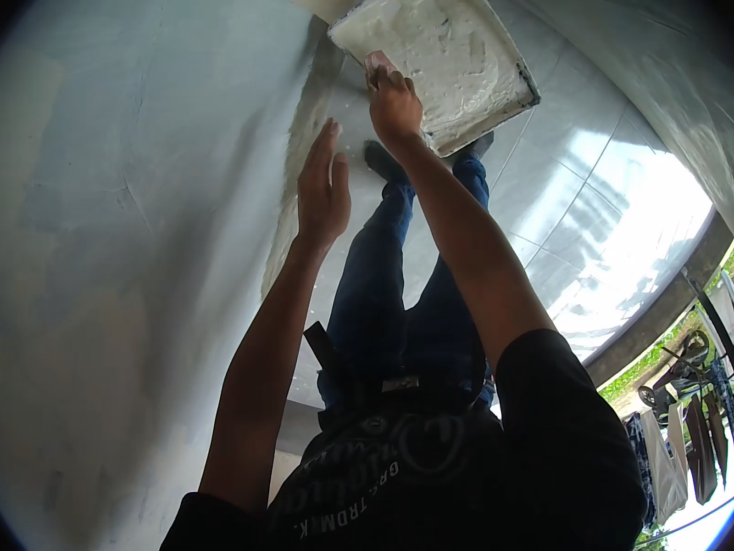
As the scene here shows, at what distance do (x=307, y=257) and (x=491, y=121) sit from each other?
0.463 metres

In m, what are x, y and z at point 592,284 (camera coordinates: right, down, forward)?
(1.844, 0.059, 1.752)

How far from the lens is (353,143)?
3.180 ft

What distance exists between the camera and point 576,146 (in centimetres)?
84.2

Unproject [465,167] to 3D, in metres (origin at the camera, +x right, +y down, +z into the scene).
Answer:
(0.322, -0.356, 0.838)

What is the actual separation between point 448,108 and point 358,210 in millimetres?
672

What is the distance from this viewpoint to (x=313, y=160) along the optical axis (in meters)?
0.314

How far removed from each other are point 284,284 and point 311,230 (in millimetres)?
71

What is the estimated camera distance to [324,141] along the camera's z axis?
0.312m

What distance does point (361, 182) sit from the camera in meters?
1.059

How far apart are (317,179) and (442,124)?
0.347 meters

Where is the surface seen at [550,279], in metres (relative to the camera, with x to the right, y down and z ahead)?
(0.960, 0.018, 1.252)

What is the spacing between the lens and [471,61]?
390 mm

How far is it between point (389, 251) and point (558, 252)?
39.35 inches

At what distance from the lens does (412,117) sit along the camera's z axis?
36.4 centimetres

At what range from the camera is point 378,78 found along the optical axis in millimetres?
362

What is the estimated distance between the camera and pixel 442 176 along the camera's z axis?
0.340 metres
